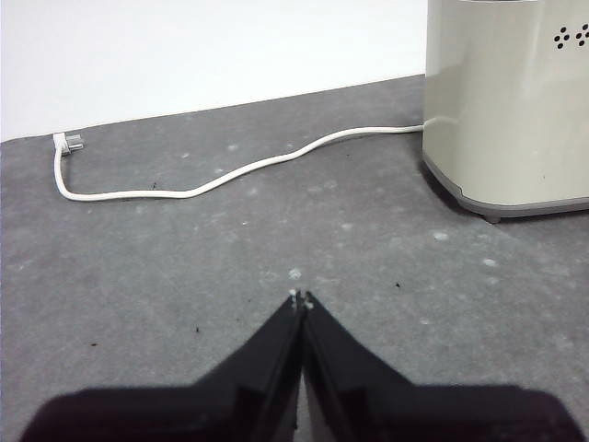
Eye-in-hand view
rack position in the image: Not in view
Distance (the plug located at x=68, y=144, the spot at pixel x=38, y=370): 421 millimetres
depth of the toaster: 289 millimetres
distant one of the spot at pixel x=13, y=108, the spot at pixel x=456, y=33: The spot at pixel x=13, y=108
